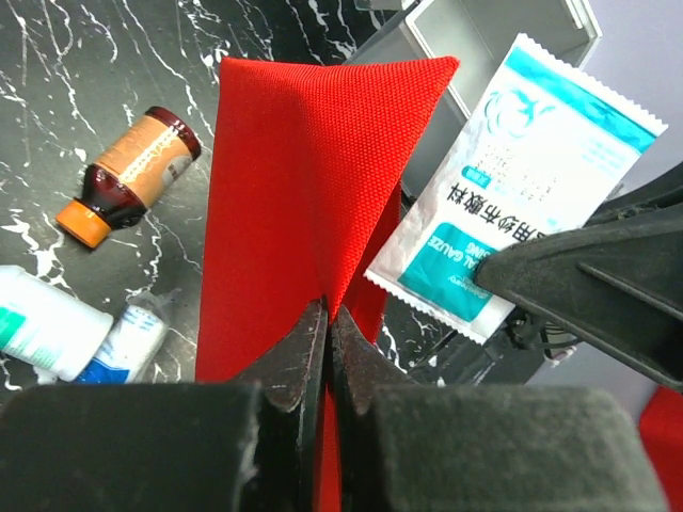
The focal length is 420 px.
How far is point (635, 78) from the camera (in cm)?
61.2
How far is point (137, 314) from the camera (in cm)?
27.6
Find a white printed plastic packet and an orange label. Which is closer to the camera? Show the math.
White printed plastic packet: pixel (551, 139), depth ≈ 14.0 cm
Orange label: pixel (147, 159), depth ≈ 26.4 cm
Comparison: 14.0 < 26.4
Closer: white printed plastic packet
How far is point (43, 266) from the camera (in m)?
0.268
